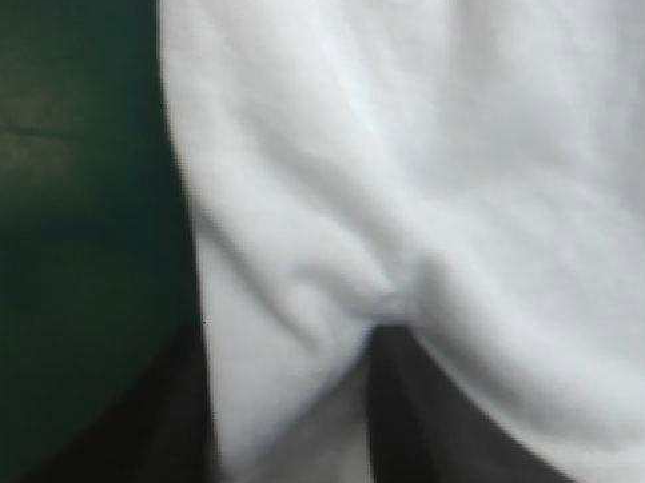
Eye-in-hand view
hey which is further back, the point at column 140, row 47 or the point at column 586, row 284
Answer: the point at column 586, row 284
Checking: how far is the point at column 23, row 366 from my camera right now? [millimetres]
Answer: 113 mm
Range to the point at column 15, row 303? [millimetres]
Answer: 108 mm
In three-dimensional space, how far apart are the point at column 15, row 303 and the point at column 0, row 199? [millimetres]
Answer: 19 mm
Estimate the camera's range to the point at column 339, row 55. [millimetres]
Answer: 103 mm
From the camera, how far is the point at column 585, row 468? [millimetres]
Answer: 131 mm
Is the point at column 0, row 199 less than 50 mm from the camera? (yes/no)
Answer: no
